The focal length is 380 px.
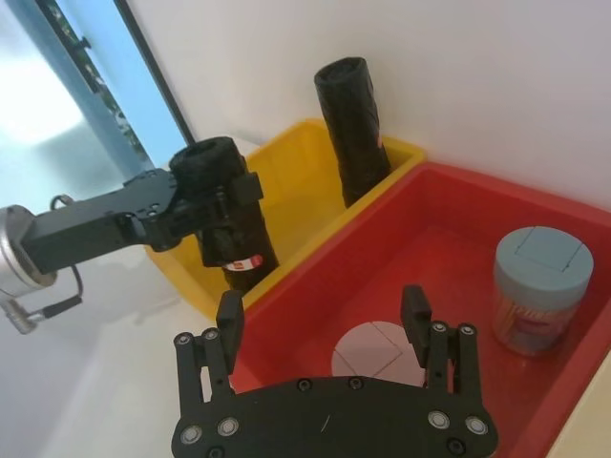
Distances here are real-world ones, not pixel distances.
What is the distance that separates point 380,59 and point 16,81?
1.879m

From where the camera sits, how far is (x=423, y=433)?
9.9cm

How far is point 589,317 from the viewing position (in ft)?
0.842

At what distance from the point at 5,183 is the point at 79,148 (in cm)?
35.0

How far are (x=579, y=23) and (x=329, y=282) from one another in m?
0.229

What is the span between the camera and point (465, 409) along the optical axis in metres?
0.105

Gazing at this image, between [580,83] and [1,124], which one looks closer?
[580,83]

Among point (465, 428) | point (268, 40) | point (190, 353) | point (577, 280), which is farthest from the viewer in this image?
point (268, 40)

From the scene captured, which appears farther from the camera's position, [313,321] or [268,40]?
[268,40]

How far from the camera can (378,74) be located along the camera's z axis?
34.0 cm

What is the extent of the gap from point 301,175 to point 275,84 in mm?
118

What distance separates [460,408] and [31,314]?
28.0cm

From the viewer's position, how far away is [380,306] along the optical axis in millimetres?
319

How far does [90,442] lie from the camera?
30.3 centimetres

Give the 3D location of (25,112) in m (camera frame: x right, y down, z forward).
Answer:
(-1.249, -0.519, 1.645)

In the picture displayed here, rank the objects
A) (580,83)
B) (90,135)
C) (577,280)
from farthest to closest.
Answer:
(90,135) > (580,83) > (577,280)

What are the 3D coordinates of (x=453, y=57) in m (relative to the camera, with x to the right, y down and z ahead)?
(0.109, -0.127, 0.276)

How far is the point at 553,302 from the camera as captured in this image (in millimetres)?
206

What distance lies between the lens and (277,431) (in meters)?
0.102

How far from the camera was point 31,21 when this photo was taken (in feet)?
4.990

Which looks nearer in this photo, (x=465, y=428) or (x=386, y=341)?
(x=465, y=428)

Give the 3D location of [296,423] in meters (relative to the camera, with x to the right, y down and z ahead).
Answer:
(-0.003, 0.054, 0.104)

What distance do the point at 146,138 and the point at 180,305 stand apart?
1.102m
